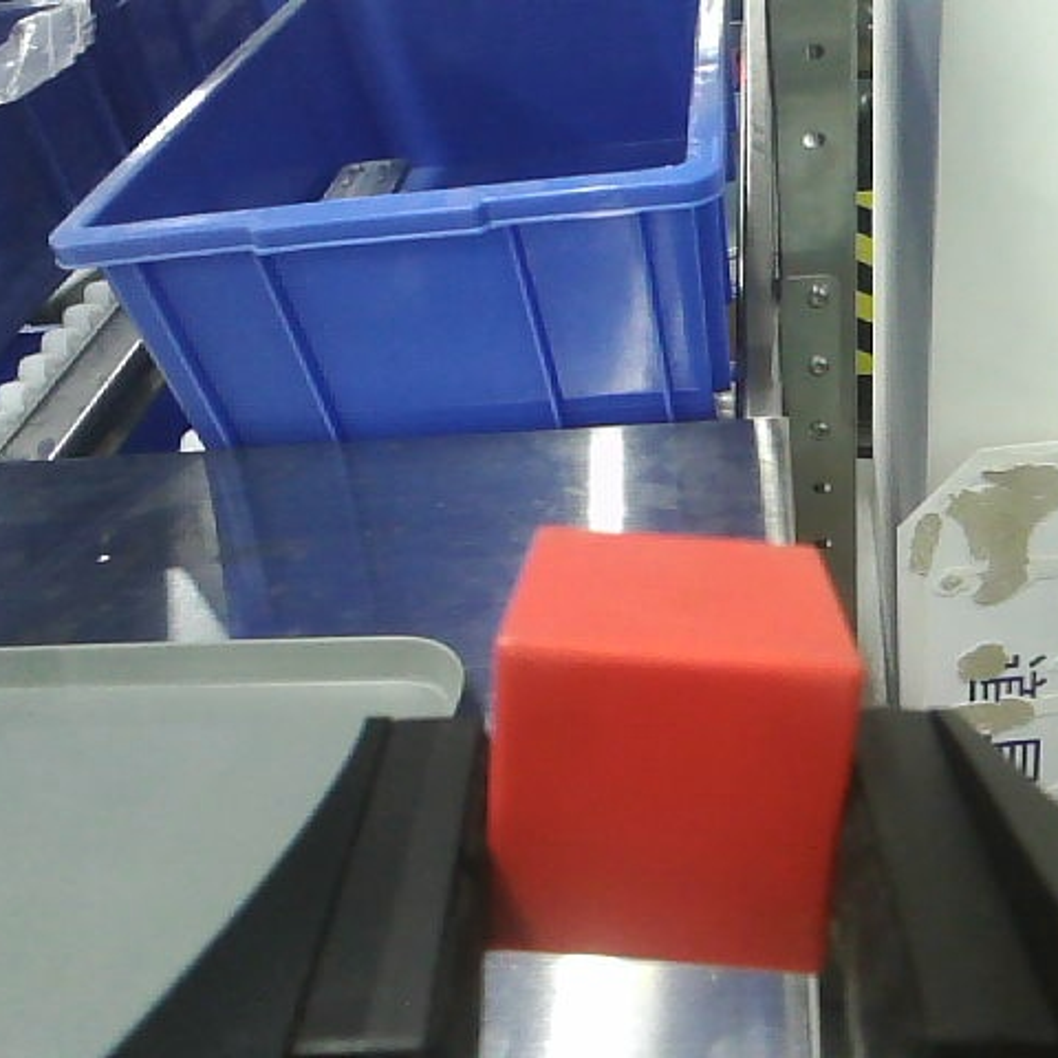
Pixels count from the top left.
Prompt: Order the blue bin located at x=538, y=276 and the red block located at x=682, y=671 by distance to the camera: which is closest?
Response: Going with the red block.

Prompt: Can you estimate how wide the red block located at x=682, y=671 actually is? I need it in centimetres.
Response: It's about 3 centimeters across.

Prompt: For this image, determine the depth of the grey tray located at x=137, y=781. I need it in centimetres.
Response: The depth is 41 centimeters.

